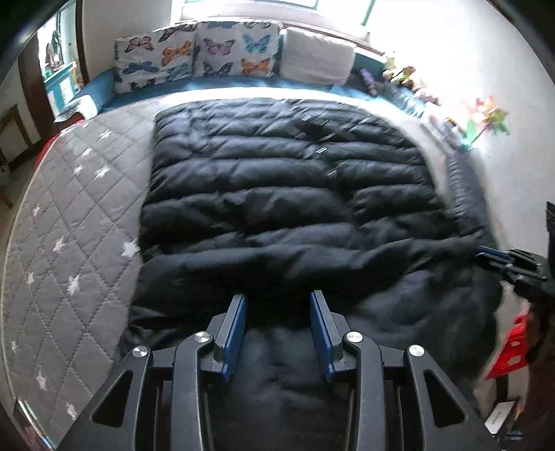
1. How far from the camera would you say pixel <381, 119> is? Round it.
I'd estimate 36 centimetres.
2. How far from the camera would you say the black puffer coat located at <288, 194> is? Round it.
I'd estimate 21 centimetres.
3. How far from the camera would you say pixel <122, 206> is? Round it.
I'd estimate 22 centimetres.
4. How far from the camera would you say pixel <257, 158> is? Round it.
I'd estimate 23 centimetres.
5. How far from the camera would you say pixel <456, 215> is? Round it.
I'd estimate 25 centimetres.
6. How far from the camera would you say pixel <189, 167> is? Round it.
I'd estimate 19 centimetres.
